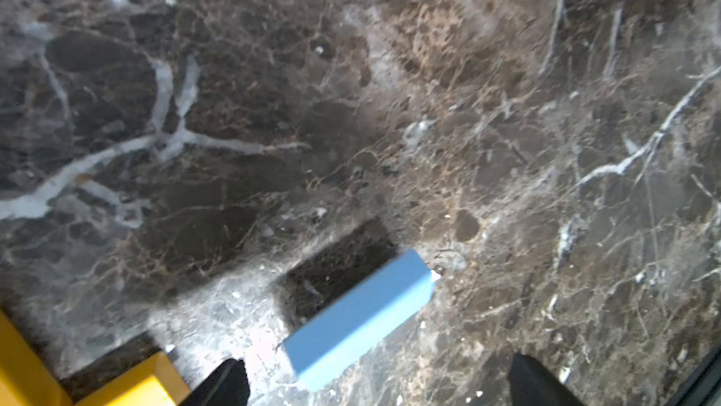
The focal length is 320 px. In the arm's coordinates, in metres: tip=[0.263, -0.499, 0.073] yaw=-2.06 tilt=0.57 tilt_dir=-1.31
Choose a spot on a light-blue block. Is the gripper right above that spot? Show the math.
Light-blue block: at (360, 318)
Spot straight below the gripper: (349, 335)
Offset right in the picture ≈ 0.004 m
Offset up in the picture ≈ 0.005 m
Picture right, in the arm's axes = (cos(yaw), sin(yaw)) = (cos(-2.06), sin(-2.06)) = (-0.470, -0.883)
Picture up, in the arm's axes = (-sin(yaw), cos(yaw)) = (0.883, -0.470)
Move = offset right · picture right + offset up · picture up = 0.004 · (-0.470, -0.883) + 0.005 · (0.883, -0.470) = (0.003, -0.006) m
Goal = tip + move = (0.263, -0.499) + (0.003, -0.006) = (0.266, -0.505) m
Distance to move = √(0.003² + (-0.006)²) = 0.007 m
Lined up (within 0.02 m)? 0.007 < 0.02, so yes
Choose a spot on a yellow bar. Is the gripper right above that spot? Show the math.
Yellow bar: at (120, 401)
Spot straight below the gripper: (349, 335)
Offset right in the picture ≈ -0.069 m
Offset up in the picture ≈ -0.011 m
Picture right, in the arm's axes = (cos(yaw), sin(yaw)) = (cos(-2.06), sin(-2.06)) = (-0.470, -0.883)
Picture up, in the arm's axes = (-sin(yaw), cos(yaw)) = (0.883, -0.470)
Move = offset right · picture right + offset up · picture up = -0.069 · (-0.470, -0.883) + (-0.011) · (0.883, -0.470) = (0.023, 0.066) m
Goal = tip + move = (0.263, -0.499) + (0.023, 0.066) = (0.286, -0.433) m
Distance to move = √(0.023² + 0.066²) = 0.070 m
Lined up (within 0.02 m)? 0.070 ≥ 0.02, so no
